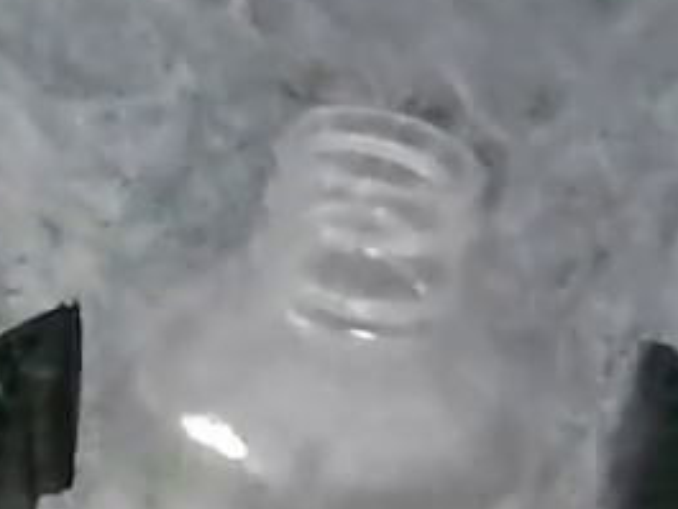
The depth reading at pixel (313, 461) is 14.4 cm.
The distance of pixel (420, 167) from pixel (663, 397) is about 3.4 cm.
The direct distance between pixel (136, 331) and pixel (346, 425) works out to 2.7 cm.
